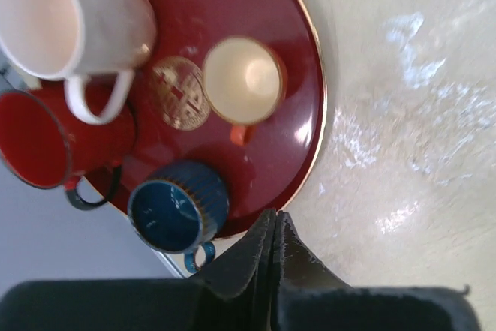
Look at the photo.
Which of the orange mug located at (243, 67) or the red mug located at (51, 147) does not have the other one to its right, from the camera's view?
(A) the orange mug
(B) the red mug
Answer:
(A) the orange mug
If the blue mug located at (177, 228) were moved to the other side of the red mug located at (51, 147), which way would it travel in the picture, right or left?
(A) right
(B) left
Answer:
(B) left
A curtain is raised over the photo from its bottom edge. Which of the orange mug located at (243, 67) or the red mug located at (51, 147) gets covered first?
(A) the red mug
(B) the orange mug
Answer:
(A) the red mug
